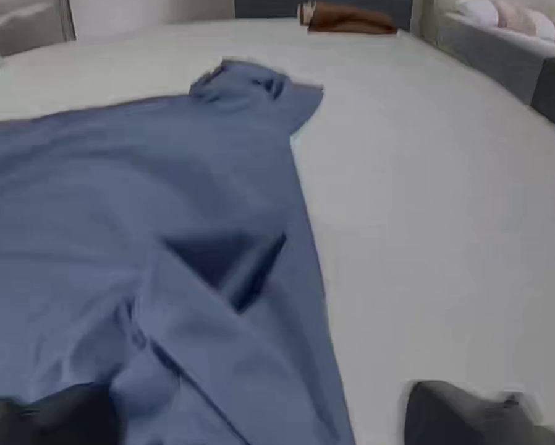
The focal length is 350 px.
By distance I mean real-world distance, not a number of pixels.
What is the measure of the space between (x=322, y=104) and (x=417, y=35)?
288.2cm

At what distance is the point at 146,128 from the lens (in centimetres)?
35.7

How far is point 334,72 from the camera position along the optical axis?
57.0 centimetres

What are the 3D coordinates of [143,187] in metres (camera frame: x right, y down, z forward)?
(-0.107, -0.028, 0.266)

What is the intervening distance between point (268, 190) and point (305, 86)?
27.2 centimetres

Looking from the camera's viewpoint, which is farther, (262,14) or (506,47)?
(262,14)

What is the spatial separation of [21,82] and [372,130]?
33.28 inches

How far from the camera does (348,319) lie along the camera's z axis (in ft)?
0.633

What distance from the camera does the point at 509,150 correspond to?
369mm

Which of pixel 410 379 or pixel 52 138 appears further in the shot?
pixel 52 138

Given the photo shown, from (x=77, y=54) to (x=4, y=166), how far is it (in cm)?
76.0

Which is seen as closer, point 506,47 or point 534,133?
point 534,133

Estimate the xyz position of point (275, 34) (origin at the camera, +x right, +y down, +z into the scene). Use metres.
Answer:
(-0.002, -0.518, 0.885)

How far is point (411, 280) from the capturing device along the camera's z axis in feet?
0.708

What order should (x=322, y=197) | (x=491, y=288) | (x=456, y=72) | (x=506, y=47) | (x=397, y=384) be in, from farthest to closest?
(x=506, y=47) > (x=456, y=72) > (x=322, y=197) > (x=491, y=288) > (x=397, y=384)

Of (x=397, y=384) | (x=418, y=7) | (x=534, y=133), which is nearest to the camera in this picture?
(x=397, y=384)

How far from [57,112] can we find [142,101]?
0.146 metres

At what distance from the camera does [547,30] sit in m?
1.969

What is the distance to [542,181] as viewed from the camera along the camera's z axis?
319 mm

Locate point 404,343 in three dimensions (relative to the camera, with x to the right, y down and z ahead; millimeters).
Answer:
(71, 67, 180)

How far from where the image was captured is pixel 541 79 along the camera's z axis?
1325 millimetres

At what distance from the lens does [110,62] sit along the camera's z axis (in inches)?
27.95

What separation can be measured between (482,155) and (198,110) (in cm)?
33.4
